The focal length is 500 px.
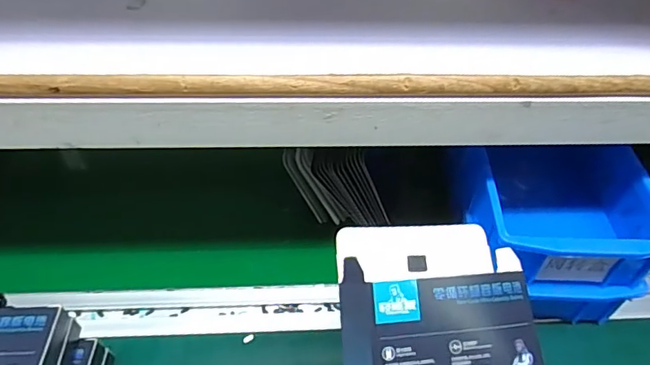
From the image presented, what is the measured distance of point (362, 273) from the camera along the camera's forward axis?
0.267 m

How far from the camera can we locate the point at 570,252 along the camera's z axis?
34.5 cm

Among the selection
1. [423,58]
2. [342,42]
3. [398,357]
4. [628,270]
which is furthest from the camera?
[342,42]

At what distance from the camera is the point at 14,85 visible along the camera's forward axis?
0.933ft

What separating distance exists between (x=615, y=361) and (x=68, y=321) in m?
0.417

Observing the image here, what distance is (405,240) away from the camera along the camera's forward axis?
11.53 inches

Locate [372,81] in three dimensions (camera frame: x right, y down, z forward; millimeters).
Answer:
(29, -61, 295)

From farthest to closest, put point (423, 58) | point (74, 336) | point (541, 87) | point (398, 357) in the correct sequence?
1. point (423, 58)
2. point (74, 336)
3. point (541, 87)
4. point (398, 357)

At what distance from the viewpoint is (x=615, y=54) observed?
0.376 meters

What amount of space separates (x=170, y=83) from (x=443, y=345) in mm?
209

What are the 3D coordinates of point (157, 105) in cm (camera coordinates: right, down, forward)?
(-9.9, -4.7, 29.9)

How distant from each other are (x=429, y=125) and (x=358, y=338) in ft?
0.457

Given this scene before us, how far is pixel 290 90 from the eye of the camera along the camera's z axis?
0.294 m

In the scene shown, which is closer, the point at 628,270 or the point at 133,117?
the point at 133,117

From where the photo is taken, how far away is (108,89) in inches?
11.37

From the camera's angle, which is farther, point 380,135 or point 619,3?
point 619,3

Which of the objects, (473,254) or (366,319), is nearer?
(366,319)

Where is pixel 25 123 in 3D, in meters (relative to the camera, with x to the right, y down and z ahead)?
(-0.180, -0.036, 0.305)

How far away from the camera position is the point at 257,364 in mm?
412

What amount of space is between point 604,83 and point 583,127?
0.039m

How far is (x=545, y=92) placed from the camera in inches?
11.90

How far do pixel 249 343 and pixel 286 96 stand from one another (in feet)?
0.736

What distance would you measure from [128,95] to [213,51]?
0.330 metres
